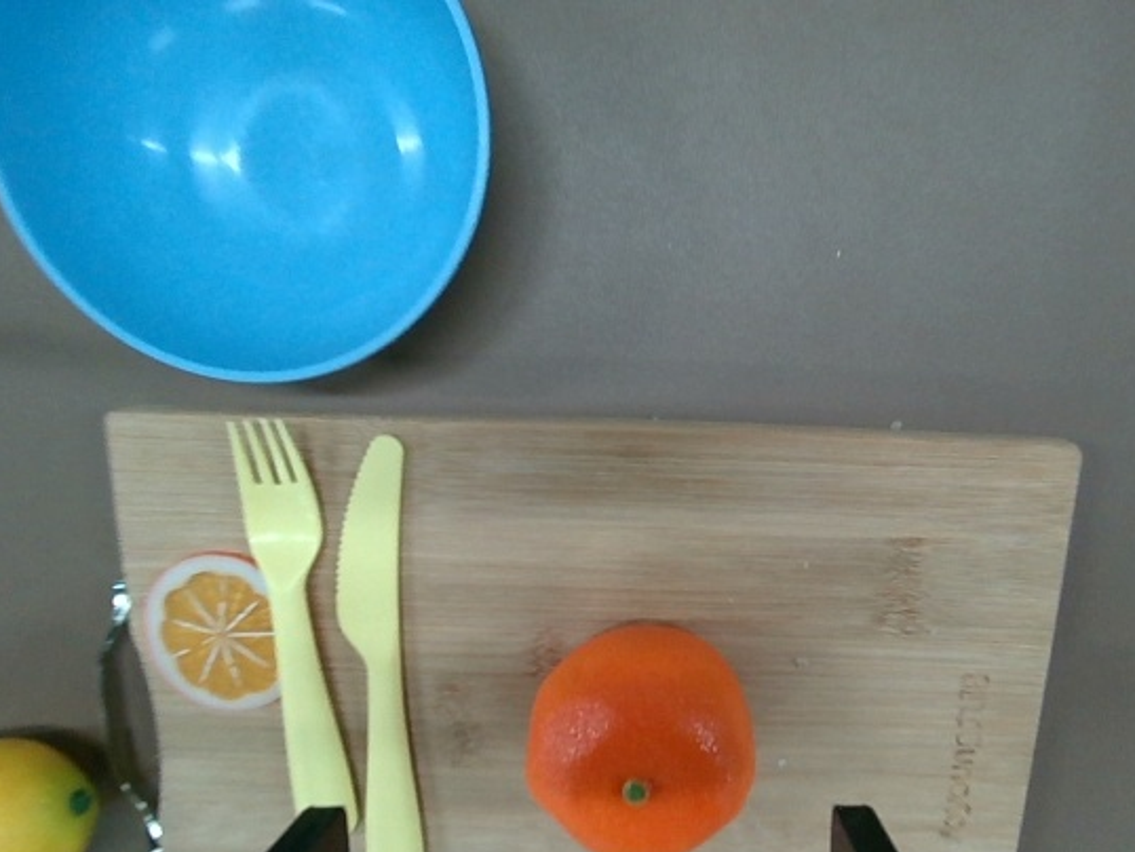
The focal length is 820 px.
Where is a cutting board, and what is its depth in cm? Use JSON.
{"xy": [874, 574], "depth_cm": 28.4}
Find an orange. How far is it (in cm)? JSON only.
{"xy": [640, 760], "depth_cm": 23.9}
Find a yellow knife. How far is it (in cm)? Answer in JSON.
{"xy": [372, 559], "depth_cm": 28.0}
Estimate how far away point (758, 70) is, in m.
0.26
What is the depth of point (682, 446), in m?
0.27
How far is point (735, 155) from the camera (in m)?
0.26
